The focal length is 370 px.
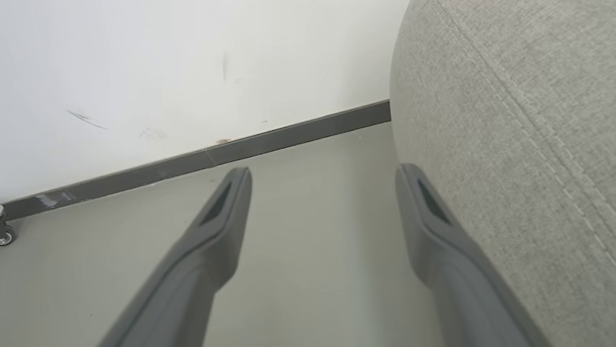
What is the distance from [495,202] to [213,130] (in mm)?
546

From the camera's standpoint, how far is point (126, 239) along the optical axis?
2.084ft

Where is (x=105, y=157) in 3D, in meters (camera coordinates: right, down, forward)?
(-0.372, -0.030, 0.667)

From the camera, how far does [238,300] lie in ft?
1.653

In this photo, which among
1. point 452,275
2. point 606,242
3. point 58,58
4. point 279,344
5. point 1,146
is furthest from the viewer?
point 1,146

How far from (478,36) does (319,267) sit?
1.242 feet

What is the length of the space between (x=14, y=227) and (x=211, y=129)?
486 millimetres

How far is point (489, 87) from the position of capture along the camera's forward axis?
0.178 metres

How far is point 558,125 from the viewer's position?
141mm

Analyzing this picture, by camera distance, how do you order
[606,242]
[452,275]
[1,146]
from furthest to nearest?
[1,146], [606,242], [452,275]

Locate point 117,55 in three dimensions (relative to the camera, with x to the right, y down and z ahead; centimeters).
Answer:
(-27.7, -17.3, 52.4)

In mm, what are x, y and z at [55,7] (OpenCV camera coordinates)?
(-333, -220, 466)

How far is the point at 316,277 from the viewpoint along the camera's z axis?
49.7cm

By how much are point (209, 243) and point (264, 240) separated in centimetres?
48.6

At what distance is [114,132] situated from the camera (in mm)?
628

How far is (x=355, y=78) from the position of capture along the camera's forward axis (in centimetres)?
58.7

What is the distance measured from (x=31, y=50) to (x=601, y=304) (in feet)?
2.173

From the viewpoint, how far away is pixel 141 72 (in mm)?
547

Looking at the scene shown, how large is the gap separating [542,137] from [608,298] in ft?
0.205

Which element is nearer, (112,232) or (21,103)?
(21,103)

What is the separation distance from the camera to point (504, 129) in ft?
0.536

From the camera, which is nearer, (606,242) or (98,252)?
(606,242)

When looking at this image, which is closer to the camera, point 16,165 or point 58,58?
point 58,58
